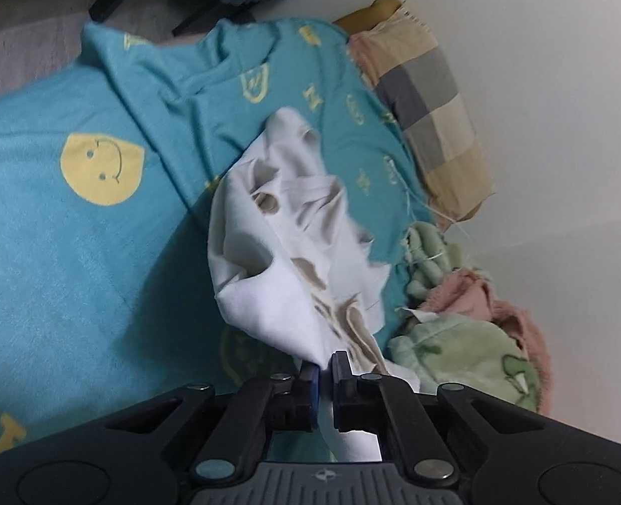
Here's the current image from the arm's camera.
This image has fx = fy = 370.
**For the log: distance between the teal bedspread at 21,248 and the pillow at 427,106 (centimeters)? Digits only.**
104.4

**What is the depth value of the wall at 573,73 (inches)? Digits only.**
37.6

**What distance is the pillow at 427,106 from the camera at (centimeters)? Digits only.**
98.4

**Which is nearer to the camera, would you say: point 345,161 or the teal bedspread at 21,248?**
teal bedspread at 21,248

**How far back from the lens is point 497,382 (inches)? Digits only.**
20.8

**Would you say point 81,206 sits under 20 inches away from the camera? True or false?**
True

